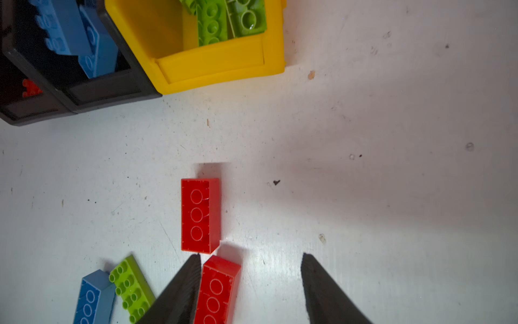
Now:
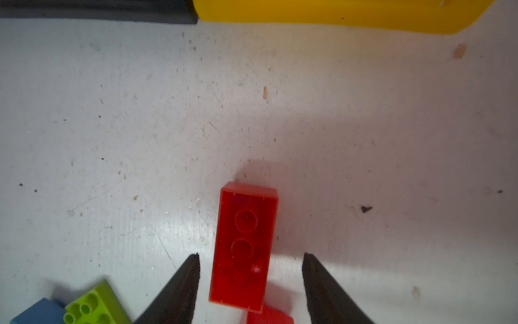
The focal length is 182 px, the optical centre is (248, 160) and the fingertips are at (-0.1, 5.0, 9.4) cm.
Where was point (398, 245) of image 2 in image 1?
[302, 204]
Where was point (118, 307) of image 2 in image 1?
[138, 271]
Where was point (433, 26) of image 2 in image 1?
[268, 72]
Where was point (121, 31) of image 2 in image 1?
[134, 106]
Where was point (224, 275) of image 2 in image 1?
[188, 232]
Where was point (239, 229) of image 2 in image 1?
[193, 202]
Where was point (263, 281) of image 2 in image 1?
[209, 233]
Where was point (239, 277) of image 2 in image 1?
[196, 232]
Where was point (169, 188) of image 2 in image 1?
[162, 188]
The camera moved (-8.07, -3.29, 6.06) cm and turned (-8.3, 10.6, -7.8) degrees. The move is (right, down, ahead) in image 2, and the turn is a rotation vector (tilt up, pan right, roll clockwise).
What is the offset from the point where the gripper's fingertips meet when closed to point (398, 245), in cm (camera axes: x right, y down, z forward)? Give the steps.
Match in image 1: (302, 204)
Lens distortion: small
Without the rotation = (302, 204) rotated by (8.3, -10.6, 7.8) degrees = (262, 180)
Disparity in x = 262 - 398 = -136 px
Pixels from centre = 262 - 248 = 14 px
Depth = (focal length × move right - pixels from centre × move ahead) / disparity = (182 × (-8.07) - 14 × 6.06) / (-136) = (-1468.74 - 84.84) / (-136) = -1553.58 / (-136) = 11.4 cm
Right of the camera ≈ 9.4 cm
Down from the camera ≈ 4.9 cm
From the fingertips = (right, down, depth) - fingertips = (9.4, 4.9, 11.4) - (-0.1, 5.0, 9.4) = (9.5, -0.1, 2.0) cm
If I closed now, would that point be between the fingertips? no
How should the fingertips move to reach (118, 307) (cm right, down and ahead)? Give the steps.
Match in image 1: (138, 271)
Lens distortion: small
Without the rotation = (138, 271) rotated by (8.3, -10.6, 7.8) degrees = (82, 232)
Disparity in y = 232 - 307 = -75 px
Pixels from centre = 232 - 160 = 72 px
Depth = (focal length × move down - pixels from centre × move ahead) / disparity = (182 × (-3.29) - 72 × 6.06) / (-75) = (-598.78 - 436.32) / (-75) = -1035.1 / (-75) = 13.8 cm
Right of the camera ≈ -9.9 cm
Down from the camera ≈ 10.4 cm
From the fingertips = (right, down, depth) - fingertips = (-9.9, 10.4, 13.8) - (-0.1, 5.0, 9.4) = (-9.8, 5.4, 4.4) cm
If I closed now, would that point be between the fingertips? no
